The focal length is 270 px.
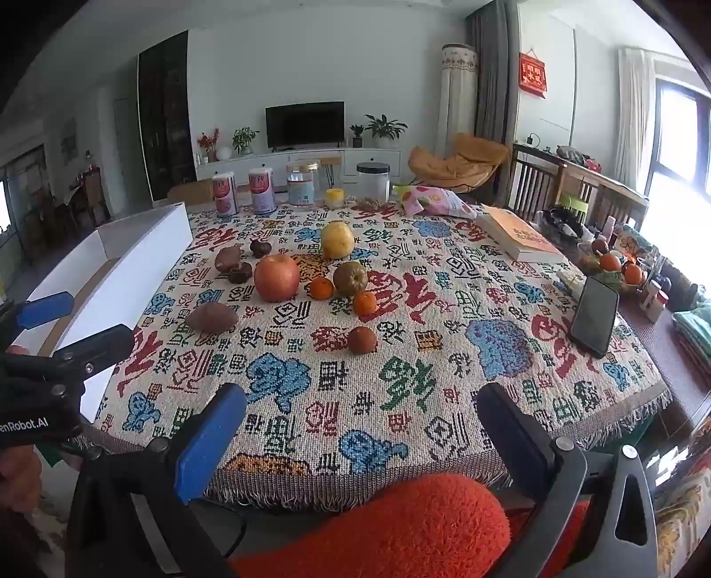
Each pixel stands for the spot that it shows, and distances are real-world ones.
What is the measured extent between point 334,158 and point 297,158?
428 millimetres

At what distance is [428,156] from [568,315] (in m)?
2.085

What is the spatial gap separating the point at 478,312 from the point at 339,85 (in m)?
3.005

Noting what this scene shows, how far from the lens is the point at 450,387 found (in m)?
0.266

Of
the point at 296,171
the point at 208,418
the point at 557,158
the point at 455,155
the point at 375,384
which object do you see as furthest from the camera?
the point at 455,155

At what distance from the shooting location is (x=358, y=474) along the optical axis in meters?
0.199

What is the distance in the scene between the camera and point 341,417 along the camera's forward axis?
24.3 cm

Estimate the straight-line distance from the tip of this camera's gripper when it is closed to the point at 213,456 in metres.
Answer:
0.077

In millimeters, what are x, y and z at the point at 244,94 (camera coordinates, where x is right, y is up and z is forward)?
(-1277, 2328, 2150)

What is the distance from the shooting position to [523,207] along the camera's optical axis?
6.400ft

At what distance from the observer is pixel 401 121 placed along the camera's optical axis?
2.471 meters

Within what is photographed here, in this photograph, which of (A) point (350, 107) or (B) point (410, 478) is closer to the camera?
(B) point (410, 478)

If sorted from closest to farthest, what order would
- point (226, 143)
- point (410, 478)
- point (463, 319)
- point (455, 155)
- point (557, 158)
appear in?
point (410, 478) < point (463, 319) < point (557, 158) < point (455, 155) < point (226, 143)

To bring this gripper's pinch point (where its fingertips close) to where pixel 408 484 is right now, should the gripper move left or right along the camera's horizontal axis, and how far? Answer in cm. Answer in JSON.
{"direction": "right", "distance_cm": 3.7}

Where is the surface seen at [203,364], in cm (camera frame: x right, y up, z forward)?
(-18.6, -7.0, 28.3)

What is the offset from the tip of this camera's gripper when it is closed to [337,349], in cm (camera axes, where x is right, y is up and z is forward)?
(-2.7, -1.3, 18.1)

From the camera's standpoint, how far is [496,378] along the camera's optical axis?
273 millimetres

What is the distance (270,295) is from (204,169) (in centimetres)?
314.2

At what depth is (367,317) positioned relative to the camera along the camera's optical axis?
0.355 m

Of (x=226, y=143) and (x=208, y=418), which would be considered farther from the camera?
(x=226, y=143)

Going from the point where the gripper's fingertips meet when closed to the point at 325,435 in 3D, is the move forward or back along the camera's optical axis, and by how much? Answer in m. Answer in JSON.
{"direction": "forward", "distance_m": 0.097}

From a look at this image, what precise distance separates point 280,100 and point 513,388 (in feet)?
10.580

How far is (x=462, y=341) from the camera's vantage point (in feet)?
1.041

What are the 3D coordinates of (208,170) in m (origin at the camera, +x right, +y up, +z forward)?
(-1.743, 1.566, 2.524)

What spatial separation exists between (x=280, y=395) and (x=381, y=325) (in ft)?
0.494

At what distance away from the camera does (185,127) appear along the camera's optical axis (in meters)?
2.173

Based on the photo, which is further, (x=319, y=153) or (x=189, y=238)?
(x=319, y=153)
